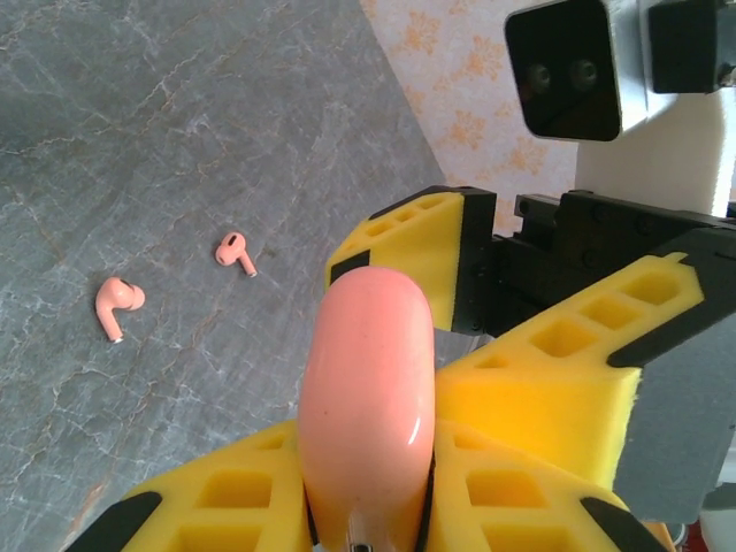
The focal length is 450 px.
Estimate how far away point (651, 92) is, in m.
0.125
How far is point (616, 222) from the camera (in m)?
0.137
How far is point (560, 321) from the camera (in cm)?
9.7
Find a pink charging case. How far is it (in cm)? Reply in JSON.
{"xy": [366, 368], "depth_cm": 6.3}
